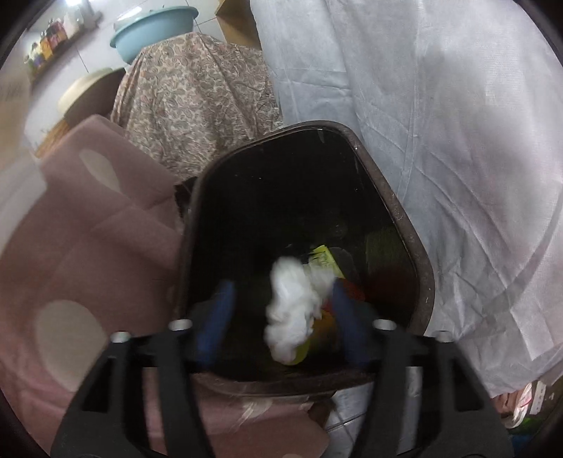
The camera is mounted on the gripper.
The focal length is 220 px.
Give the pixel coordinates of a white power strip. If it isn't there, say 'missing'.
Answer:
missing
closer one? the surface at (356, 347) / the surface at (356, 126)
Answer:
The surface at (356, 347)
how far is the dark trash bin at (411, 246) from the surface at (356, 311) in real life
In millimeters, please. Roughly is fine. If it isn't there, say 'missing'.
Answer:
80 millimeters
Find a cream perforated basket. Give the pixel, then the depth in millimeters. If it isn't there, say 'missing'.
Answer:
missing
